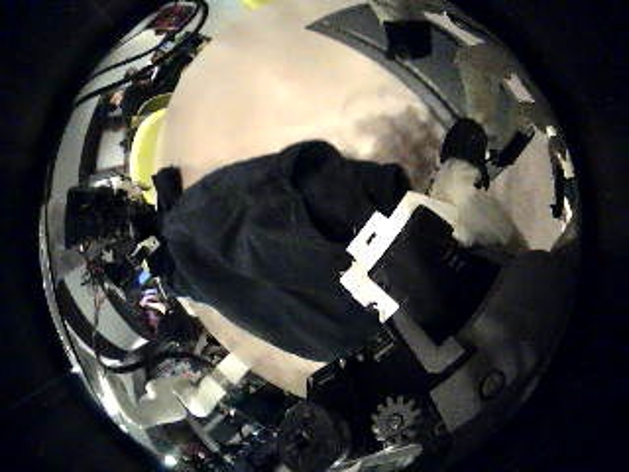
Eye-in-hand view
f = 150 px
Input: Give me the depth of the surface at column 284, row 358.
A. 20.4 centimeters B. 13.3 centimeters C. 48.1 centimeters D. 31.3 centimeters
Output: A. 20.4 centimeters
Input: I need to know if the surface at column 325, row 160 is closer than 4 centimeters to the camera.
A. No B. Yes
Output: A. No
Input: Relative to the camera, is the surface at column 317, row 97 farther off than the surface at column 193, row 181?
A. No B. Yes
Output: A. No
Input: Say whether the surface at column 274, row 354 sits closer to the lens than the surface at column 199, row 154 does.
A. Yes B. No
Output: B. No
